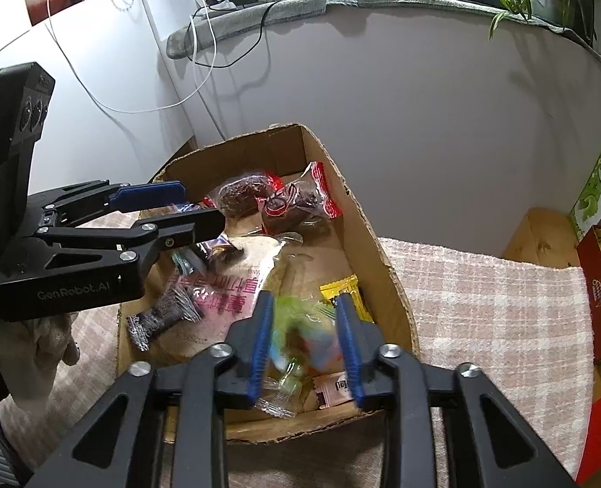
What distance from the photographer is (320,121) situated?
54.4 cm

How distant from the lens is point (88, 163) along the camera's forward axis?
41.9cm

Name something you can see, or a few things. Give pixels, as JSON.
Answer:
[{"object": "green jelly cup", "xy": [301, 331]}]

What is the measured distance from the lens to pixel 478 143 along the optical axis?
433mm

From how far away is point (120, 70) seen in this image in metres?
0.41

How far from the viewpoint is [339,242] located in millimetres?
224

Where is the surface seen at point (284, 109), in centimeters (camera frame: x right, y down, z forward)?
(-3.6, -30.1, 54.9)

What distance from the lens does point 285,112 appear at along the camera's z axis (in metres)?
0.56

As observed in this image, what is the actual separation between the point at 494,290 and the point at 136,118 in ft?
2.38

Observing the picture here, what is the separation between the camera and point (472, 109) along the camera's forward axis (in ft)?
1.27

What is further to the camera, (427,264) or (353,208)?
(427,264)

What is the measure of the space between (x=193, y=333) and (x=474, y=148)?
0.58 m

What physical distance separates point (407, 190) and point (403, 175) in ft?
0.15

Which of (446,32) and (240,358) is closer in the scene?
(240,358)

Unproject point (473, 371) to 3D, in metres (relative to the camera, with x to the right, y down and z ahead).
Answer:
(0.054, 0.041, 0.064)

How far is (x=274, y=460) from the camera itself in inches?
5.15

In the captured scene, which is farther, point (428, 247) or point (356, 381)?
point (428, 247)

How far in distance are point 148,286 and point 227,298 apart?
7.5cm
